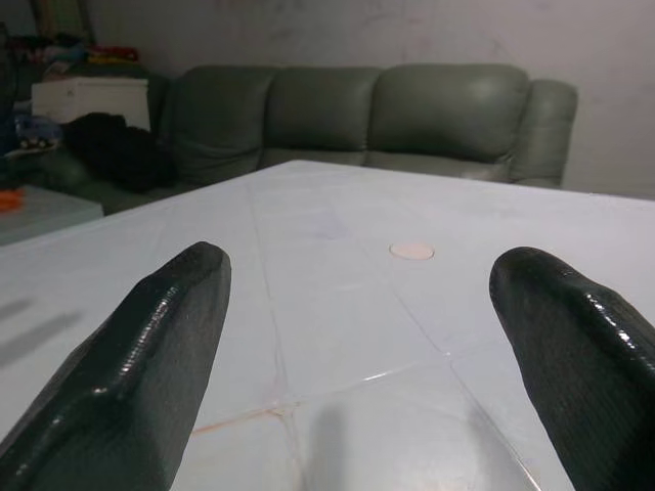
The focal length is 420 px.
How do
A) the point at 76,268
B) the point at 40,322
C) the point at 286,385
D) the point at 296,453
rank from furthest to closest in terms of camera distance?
the point at 76,268, the point at 40,322, the point at 286,385, the point at 296,453

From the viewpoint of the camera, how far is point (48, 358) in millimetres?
273

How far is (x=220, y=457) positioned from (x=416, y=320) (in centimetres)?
17.7

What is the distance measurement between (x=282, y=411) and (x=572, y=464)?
0.18m

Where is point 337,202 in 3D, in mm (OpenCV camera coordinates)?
(15, -63, 644)

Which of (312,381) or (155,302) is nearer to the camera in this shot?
(155,302)

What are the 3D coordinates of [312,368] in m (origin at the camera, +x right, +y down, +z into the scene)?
(-0.010, 0.081, 0.268)

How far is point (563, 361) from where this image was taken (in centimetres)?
7.4

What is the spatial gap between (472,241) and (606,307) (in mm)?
440

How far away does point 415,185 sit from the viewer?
0.79 meters

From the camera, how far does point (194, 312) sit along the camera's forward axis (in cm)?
7.6

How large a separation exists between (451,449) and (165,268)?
0.19 metres

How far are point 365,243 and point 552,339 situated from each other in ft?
1.31

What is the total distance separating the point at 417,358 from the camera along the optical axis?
0.920ft

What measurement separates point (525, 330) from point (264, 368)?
0.21 meters

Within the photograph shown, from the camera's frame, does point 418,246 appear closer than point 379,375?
No

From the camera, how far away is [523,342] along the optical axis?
89 mm

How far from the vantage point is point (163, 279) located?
0.07m

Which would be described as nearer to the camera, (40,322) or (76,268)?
(40,322)

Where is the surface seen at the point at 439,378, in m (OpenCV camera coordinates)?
(0.070, 0.085, 0.261)

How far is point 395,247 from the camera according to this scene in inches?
18.45

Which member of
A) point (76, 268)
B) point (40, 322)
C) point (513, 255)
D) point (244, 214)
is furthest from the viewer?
point (244, 214)

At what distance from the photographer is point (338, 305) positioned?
1.132 feet
